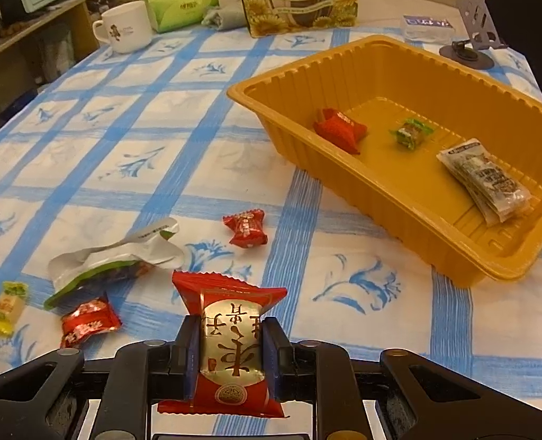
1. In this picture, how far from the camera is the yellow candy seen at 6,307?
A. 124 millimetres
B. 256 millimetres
B.
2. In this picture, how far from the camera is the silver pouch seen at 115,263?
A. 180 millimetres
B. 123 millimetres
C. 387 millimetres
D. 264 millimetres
D.
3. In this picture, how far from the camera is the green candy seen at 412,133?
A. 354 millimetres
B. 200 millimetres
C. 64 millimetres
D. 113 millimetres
A.
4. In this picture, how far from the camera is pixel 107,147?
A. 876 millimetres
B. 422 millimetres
B.
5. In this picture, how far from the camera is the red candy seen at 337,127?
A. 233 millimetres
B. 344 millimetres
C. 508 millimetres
B.
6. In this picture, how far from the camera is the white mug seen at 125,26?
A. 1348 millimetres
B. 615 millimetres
B.
